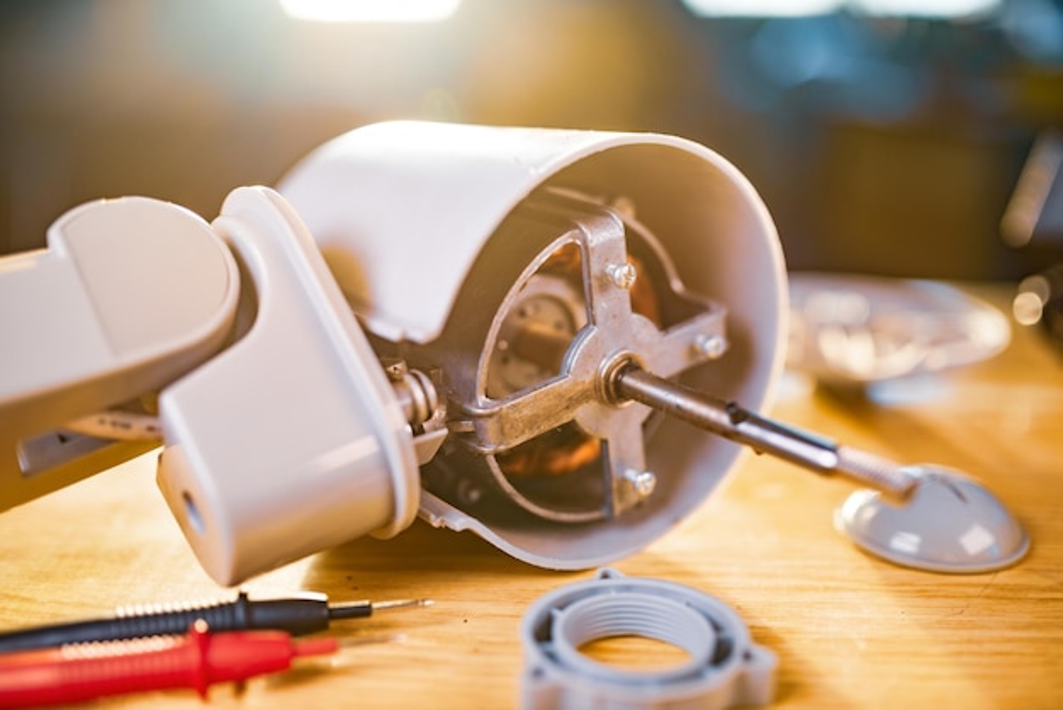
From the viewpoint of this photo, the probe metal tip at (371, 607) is 0.360 m away.
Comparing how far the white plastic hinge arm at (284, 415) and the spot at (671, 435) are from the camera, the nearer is the white plastic hinge arm at (284, 415).
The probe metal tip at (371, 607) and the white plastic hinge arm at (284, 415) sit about 0.053 m from each other.
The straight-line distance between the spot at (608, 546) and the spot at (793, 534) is 0.055 m.
